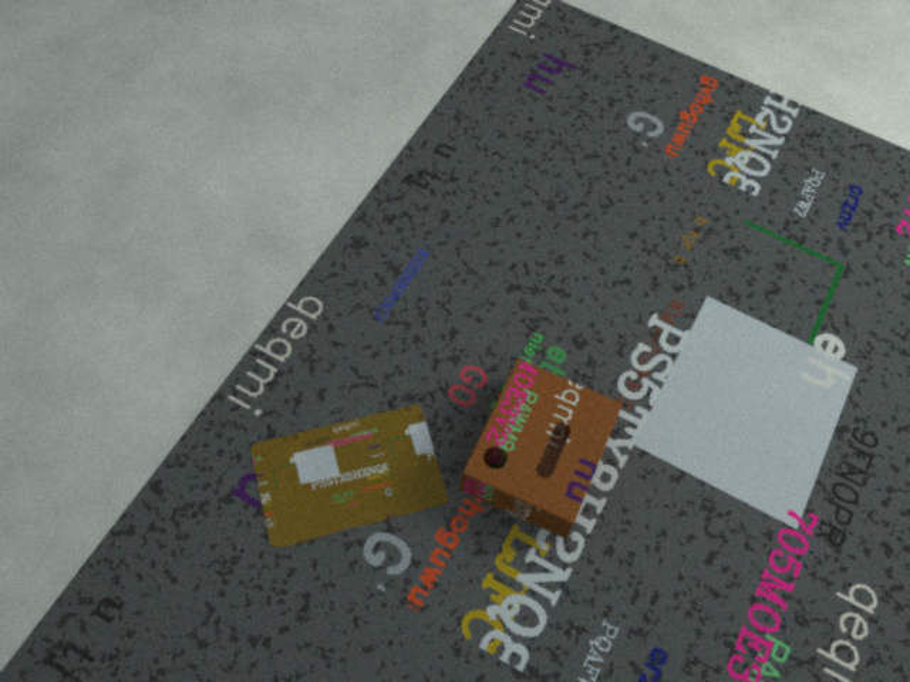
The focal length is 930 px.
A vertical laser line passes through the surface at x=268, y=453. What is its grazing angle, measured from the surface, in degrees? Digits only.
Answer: 90
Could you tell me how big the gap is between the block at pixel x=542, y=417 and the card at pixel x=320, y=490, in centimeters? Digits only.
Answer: 0.6
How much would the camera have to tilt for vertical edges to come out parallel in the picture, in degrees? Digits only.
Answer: 61
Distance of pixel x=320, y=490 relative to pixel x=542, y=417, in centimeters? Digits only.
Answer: 11.2
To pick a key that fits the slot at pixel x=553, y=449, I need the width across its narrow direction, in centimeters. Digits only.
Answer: 0.8
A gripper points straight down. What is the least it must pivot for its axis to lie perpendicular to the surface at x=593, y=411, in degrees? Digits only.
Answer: 0
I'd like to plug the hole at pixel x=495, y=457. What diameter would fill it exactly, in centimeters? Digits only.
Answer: 1.1
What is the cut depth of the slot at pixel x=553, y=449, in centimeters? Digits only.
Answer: 1.0
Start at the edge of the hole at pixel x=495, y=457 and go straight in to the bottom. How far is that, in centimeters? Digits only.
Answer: 2.2
